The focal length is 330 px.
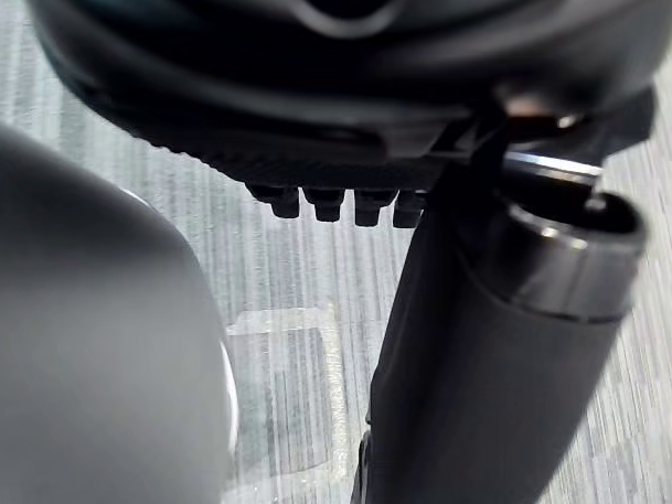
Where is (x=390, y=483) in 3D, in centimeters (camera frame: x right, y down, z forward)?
(1.2, 5.0, 6.8)

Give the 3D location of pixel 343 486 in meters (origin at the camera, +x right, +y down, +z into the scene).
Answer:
(0.013, 0.403, 0.547)

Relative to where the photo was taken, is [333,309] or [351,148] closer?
[351,148]

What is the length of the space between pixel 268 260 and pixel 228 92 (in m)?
0.466

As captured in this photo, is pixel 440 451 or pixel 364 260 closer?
pixel 440 451

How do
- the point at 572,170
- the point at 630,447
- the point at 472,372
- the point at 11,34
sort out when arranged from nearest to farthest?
the point at 472,372 → the point at 572,170 → the point at 11,34 → the point at 630,447

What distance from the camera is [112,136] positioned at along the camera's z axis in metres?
0.485

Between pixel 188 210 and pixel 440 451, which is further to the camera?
pixel 188 210

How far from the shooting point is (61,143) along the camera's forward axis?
45.8 cm

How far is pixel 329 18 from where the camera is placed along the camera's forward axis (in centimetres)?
9.1

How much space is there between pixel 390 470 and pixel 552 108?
135 mm

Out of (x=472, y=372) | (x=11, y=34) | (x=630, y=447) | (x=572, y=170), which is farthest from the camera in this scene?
(x=630, y=447)

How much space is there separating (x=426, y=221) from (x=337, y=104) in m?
0.050

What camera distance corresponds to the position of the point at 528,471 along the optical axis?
6.1 cm

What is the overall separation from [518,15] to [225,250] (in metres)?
0.491

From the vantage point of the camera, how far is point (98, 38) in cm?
10.0

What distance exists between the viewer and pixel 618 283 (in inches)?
3.74

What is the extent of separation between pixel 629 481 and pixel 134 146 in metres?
1.504

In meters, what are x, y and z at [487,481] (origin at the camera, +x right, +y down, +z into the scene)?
(0.029, 0.045, 0.061)

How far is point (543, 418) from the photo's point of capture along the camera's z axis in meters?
0.057

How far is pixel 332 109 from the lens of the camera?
0.096m

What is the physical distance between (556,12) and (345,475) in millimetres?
647

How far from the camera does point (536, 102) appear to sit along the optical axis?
0.377 feet
